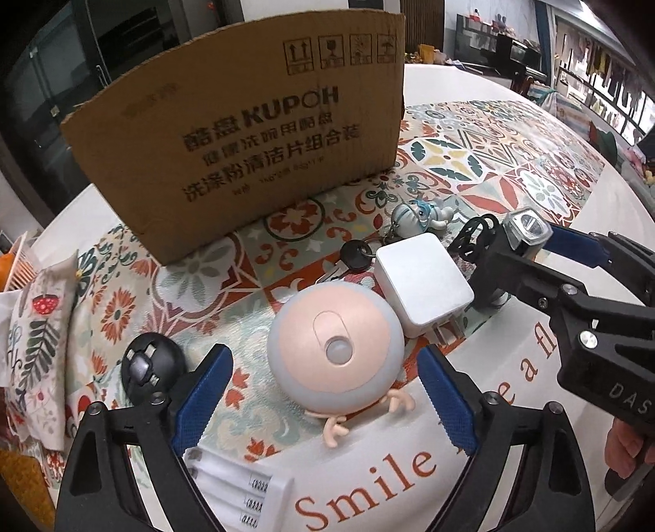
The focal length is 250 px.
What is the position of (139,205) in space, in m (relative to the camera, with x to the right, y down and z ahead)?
(-0.121, -0.048, 0.127)

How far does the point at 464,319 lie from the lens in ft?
0.46

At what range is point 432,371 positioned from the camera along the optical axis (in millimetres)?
93

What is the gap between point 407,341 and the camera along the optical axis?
5.46 inches

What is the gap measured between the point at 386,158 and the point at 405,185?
1.19 inches

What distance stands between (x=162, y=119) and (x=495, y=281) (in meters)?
0.20

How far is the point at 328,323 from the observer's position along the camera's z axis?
11.4 centimetres

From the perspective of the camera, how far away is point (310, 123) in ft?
0.47

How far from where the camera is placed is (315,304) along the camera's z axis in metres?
0.12

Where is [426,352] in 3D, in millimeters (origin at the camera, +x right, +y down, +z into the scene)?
(45, 33, 100)

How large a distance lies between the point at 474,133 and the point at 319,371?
356 mm

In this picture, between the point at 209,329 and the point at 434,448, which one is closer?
the point at 434,448

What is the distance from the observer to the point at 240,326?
0.15 meters

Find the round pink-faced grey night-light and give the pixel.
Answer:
(334, 342)

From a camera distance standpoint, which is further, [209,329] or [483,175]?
[483,175]

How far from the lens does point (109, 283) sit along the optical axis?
7.33 inches

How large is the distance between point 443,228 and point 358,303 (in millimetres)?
97

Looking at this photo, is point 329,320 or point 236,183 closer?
point 329,320
